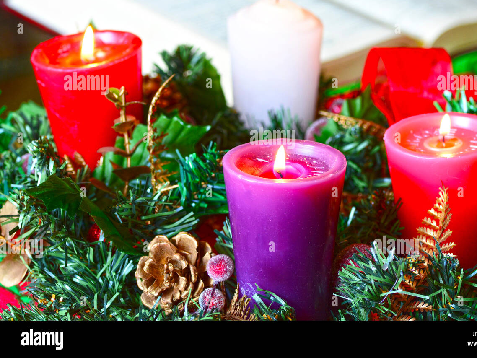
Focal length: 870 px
- real length of the purple candle at pixel <285, 219>: 7.2 centimeters
- required jaw opening for the gold pine cone at pixel <173, 271>: 3.7 centimeters
- depth reading for the white candle at pixel <275, 57>: 48.1 centimeters
- the purple candle at pixel <285, 219> real width: 4.3 centimeters
- estimated width of the gold sprig decoration at pixel <421, 260>: 1.8 centimeters
- the holly leaf at pixel <77, 202> depth estimate: 37.1 centimeters
